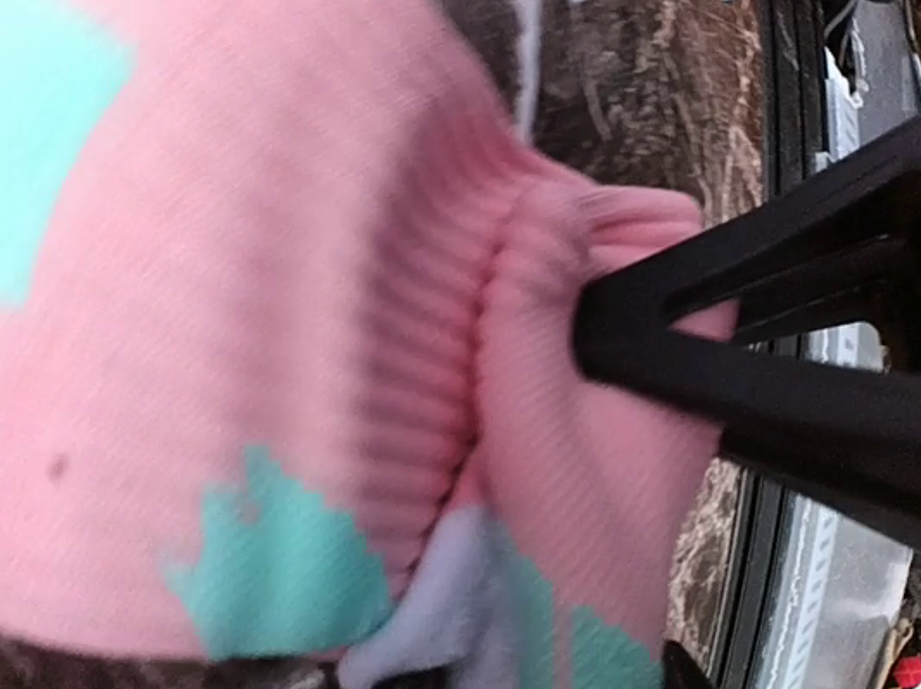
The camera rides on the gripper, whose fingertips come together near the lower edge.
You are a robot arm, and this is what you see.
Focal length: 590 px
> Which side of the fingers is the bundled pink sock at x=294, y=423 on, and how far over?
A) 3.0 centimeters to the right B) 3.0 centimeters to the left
B)
